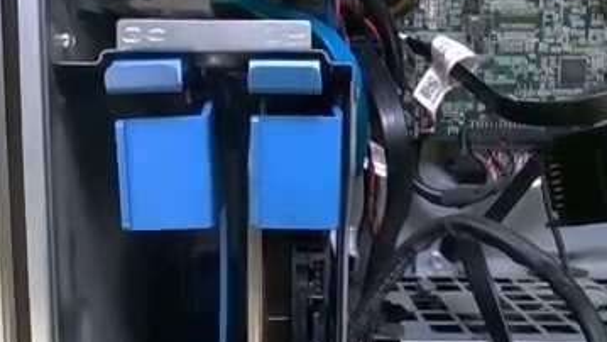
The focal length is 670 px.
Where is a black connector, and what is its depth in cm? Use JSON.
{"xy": [594, 168], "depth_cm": 9.5}
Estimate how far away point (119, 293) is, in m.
0.217
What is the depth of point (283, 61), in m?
0.152
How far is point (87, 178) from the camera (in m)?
0.175
